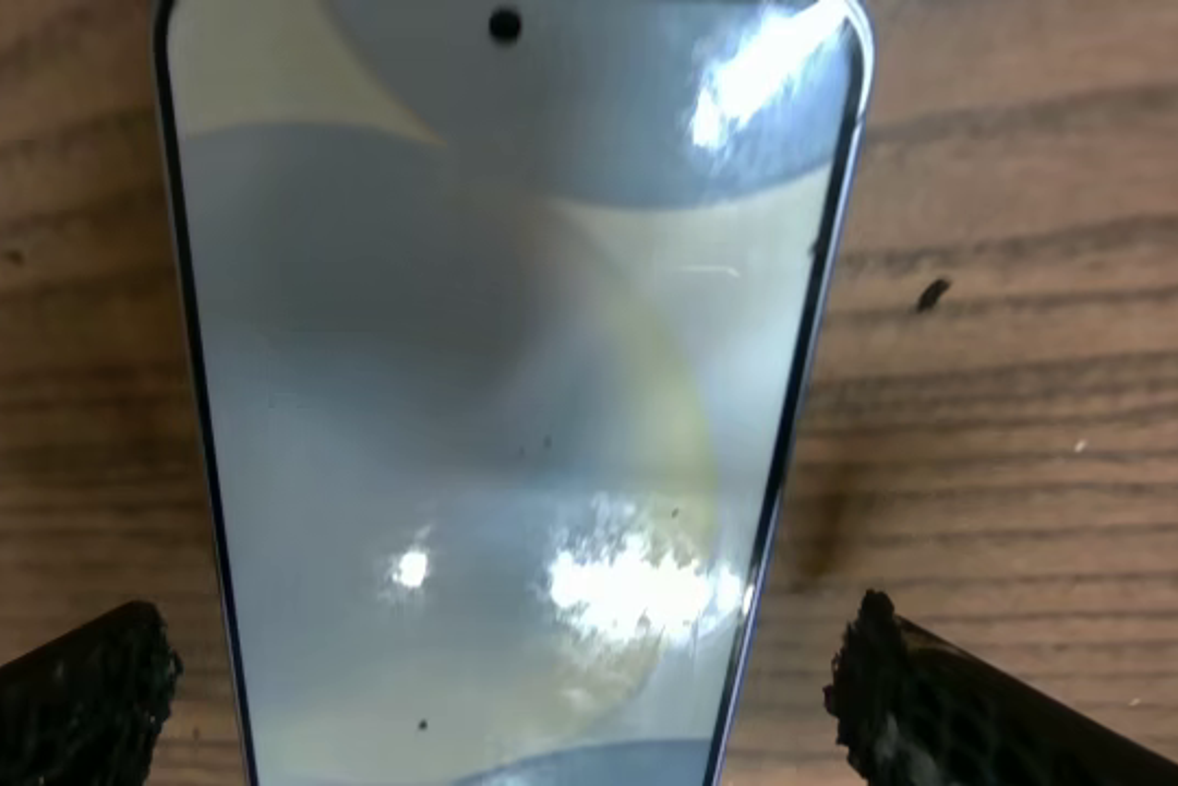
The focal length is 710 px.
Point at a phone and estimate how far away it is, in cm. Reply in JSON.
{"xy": [498, 394], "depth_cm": 8.6}
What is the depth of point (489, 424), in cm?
8.7
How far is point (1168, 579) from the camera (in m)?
0.10
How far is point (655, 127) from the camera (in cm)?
7.4
